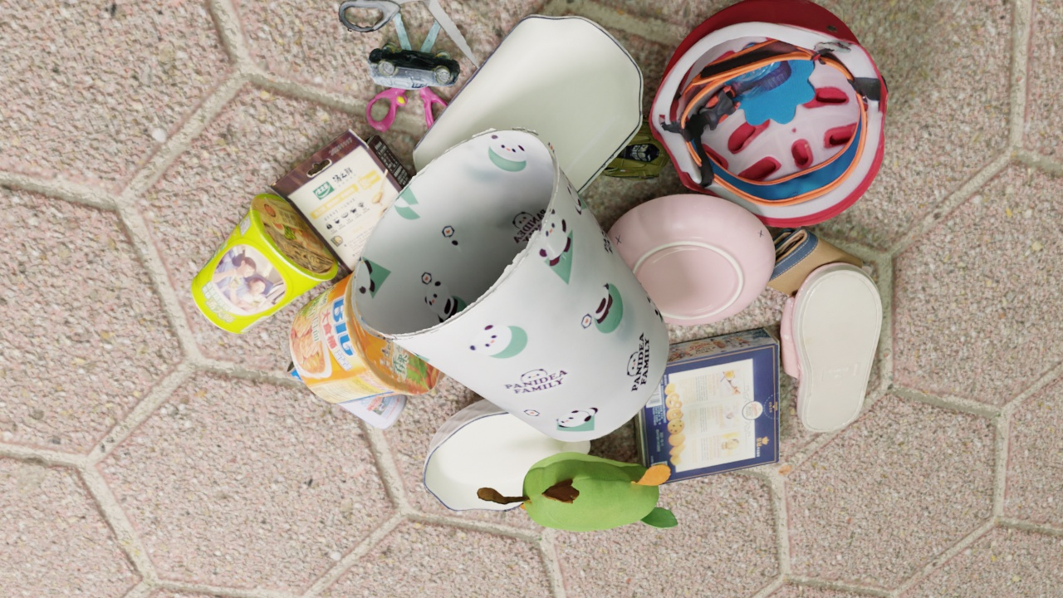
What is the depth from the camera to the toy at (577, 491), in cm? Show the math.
Edges: (476, 491), (659, 491)
Real span parallel to the image plane ≈ 21.6 cm
Span in pixels = 659 - 476 = 183 px
Focal length ≈ 760 px
Depth = focal length * real span / span in pixels = 760 * 21.6 / 183 = 89.7 cm
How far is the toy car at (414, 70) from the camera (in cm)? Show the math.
Edges: (368, 60), (458, 77)
Real span parallel to the image plane ≈ 9.1 cm
Span in pixels = sqrt((458 - 368)^2 + (77 - 60)^2) = 92 px
Depth = focal length * real span / span in pixels = 760 * 9.1 / 92 = 75.2 cm
